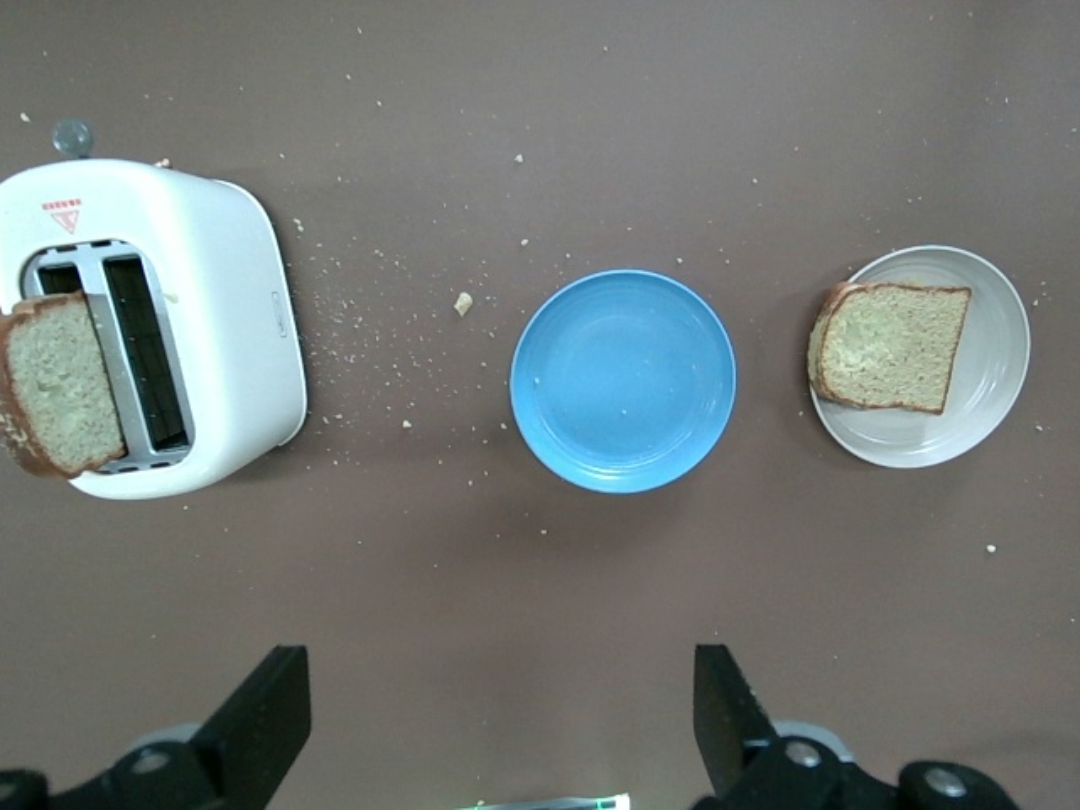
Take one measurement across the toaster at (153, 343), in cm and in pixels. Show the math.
Real span ≈ 21.4 cm
Opposite edges: (115, 161), (184, 491)
Span in pixels = √((184 - 115)² + (491 - 161)²) = 337 px
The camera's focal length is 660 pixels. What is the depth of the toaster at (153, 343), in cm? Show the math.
Distance from the camera = focal length × real span / span in pixels = 660 × 21.4 / 337 = 41.9 cm
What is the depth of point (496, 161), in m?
0.554
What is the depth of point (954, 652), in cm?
65.7
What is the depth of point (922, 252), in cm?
56.0
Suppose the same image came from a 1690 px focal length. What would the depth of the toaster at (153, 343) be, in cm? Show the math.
Distance from the camera = focal length × real span / span in pixels = 1690 × 21.4 / 337 = 107.3 cm
